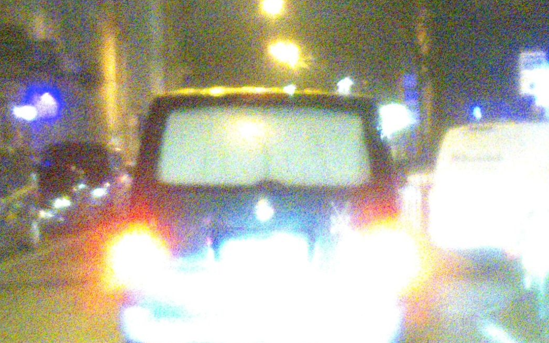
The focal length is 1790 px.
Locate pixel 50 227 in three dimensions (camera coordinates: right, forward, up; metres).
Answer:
(-4.50, 36.06, -1.10)

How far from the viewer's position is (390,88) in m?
11.1

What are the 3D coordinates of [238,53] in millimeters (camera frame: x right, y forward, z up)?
(-220, 10996, 718)

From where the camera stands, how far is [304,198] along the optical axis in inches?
432

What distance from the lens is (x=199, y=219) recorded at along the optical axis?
10978 millimetres

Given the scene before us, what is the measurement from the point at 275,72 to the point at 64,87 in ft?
181

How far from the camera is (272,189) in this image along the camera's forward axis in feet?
35.9

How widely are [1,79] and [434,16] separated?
42.1ft

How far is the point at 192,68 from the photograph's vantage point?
1104 cm

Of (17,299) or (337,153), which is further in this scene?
(17,299)

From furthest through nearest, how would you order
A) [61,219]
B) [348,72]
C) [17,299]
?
[61,219] > [17,299] > [348,72]

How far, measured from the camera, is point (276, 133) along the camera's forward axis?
11.1 metres

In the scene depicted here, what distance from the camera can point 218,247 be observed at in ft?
36.0

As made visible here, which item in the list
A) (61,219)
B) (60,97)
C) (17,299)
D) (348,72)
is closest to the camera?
(348,72)

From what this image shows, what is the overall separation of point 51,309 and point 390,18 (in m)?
34.9

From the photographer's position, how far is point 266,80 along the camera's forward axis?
36.0ft

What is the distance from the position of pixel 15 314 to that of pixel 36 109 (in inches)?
1479

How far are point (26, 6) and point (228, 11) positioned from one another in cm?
4727

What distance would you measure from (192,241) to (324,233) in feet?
2.64

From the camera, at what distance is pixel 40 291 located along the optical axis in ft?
67.8

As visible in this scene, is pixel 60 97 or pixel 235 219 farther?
pixel 60 97

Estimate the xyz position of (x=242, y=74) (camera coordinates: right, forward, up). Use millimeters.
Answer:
(-193, 10960, 590)

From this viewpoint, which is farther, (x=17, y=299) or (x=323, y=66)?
(x=17, y=299)
